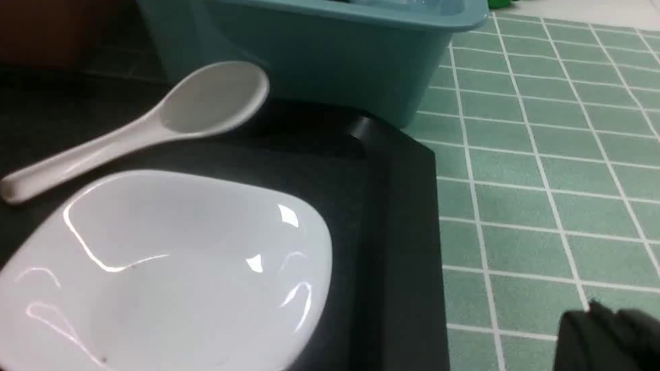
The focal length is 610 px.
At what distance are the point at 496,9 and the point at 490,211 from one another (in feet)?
1.15

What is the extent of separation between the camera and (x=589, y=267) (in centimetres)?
33.4

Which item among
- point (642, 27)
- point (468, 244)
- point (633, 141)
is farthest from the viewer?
point (642, 27)

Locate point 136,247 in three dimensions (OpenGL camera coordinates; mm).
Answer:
(-94, -30, -308)

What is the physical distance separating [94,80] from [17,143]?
2.48 inches

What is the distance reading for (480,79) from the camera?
1.676ft

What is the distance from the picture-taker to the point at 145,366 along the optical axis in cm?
26.4

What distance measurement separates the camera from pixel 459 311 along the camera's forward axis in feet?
1.00

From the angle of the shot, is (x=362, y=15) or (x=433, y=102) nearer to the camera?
(x=362, y=15)

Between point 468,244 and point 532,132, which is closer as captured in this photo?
point 468,244

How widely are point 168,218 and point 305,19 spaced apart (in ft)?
0.47

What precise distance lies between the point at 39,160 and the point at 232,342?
0.18 meters

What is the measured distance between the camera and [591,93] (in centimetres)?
50.3

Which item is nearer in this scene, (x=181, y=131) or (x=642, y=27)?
(x=181, y=131)

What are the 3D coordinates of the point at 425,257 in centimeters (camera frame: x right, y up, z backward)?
(4.7, -3.5, -29.6)

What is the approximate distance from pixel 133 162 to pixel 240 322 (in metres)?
0.14

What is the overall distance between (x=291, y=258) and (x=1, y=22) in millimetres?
255

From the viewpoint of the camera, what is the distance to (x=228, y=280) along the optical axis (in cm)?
30.4

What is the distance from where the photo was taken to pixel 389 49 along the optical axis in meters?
0.38

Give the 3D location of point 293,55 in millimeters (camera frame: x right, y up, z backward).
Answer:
(-23, 83, -396)

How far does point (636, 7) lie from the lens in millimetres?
675

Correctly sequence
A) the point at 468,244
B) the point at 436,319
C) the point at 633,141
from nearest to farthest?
the point at 436,319 → the point at 468,244 → the point at 633,141

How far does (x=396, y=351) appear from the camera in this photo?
251 millimetres
